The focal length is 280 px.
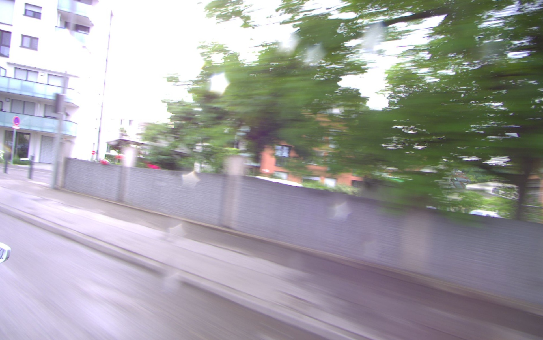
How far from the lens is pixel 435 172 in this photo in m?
4.25

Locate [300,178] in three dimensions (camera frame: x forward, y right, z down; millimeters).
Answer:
(5475, 552, 25)

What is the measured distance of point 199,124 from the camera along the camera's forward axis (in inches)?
316

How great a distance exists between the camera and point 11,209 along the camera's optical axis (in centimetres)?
592

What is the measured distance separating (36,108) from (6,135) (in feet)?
11.8

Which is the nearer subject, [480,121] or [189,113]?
[480,121]

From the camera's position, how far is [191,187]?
22.9 feet

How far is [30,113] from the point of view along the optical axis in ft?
87.7

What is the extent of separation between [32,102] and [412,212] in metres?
34.2

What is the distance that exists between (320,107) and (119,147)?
8668mm

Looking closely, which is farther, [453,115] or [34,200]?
[34,200]

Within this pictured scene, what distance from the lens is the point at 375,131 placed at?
477cm

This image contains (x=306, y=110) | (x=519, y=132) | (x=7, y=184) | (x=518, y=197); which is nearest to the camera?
(x=306, y=110)

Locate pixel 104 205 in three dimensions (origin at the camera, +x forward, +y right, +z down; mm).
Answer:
(7594, -4577, 723)

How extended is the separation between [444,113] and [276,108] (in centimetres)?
295

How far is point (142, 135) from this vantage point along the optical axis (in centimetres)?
1025

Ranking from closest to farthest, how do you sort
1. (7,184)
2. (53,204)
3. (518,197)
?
(518,197), (53,204), (7,184)

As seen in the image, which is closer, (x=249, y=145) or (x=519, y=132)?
(x=519, y=132)

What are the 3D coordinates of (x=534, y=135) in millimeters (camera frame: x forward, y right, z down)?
(4053, 3810, -589)

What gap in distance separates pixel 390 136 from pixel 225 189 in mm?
3741

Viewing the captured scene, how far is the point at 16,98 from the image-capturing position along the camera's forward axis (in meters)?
26.1

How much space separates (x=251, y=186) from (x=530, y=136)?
15.3 ft

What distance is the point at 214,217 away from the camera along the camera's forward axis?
6590 mm
